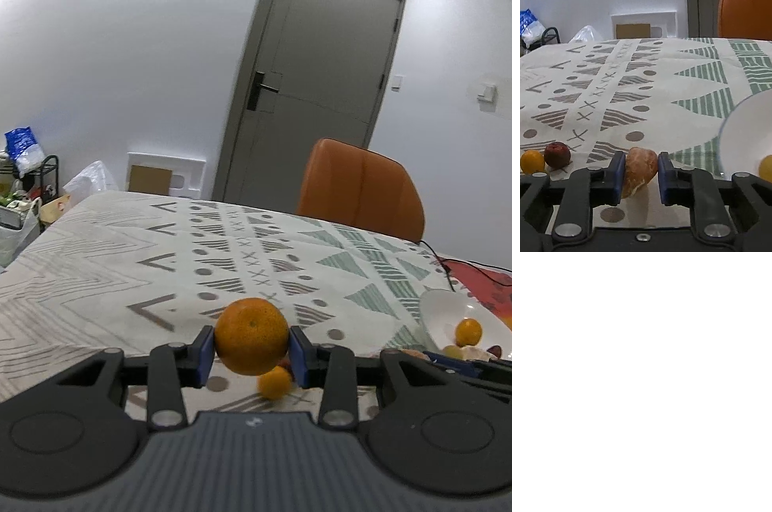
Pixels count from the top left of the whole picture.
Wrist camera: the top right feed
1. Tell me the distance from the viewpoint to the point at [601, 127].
0.27 m
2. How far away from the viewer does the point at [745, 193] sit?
0.08 m
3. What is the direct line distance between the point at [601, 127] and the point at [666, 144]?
0.08 m
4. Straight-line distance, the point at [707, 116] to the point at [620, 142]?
0.10 m
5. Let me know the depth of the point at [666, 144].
0.24 m
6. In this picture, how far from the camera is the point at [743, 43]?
0.44 m
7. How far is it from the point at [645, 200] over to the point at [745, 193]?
0.13 m
